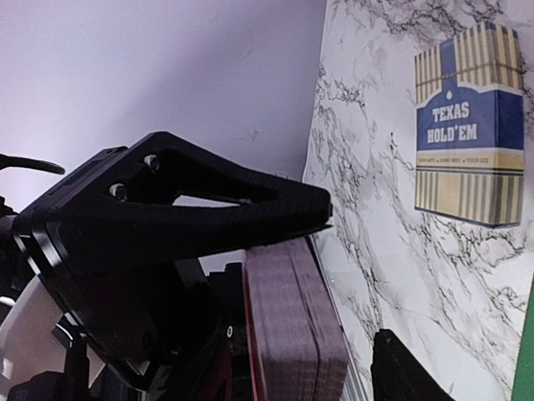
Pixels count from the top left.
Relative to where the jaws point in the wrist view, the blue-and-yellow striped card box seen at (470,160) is 3.7 centimetres up.
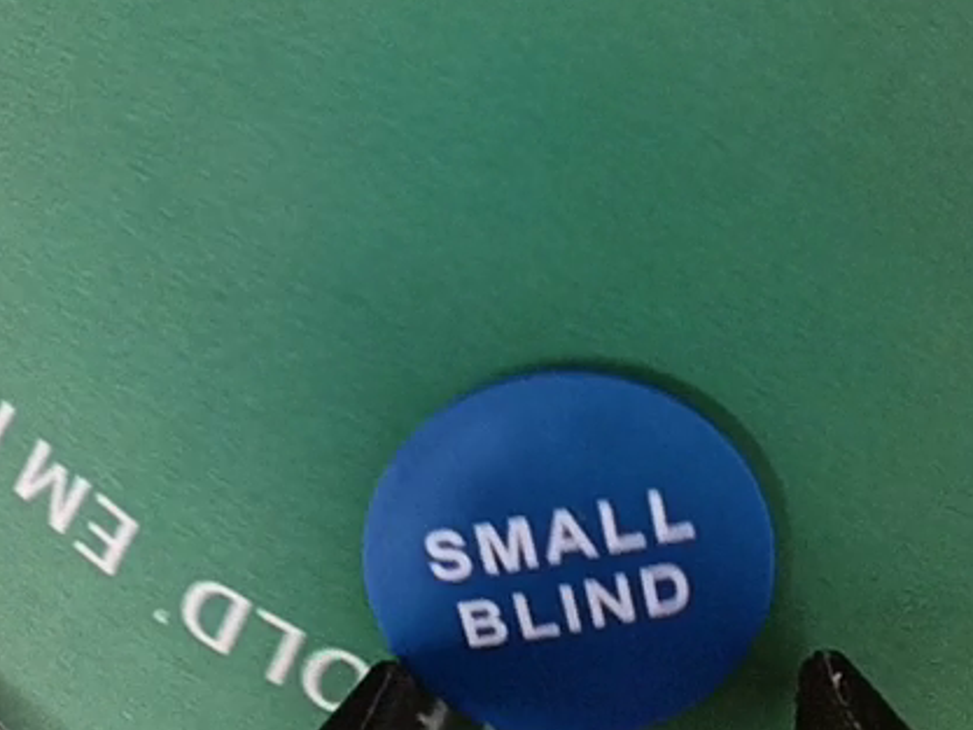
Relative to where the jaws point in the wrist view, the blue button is 2.2 centimetres up.
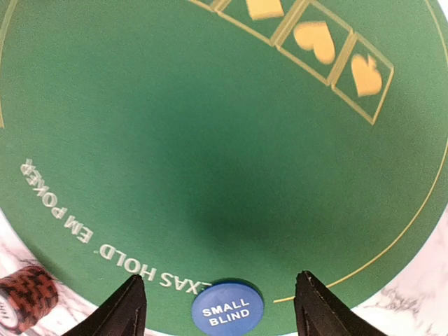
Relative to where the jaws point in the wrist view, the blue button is 5.9 centimetres down.
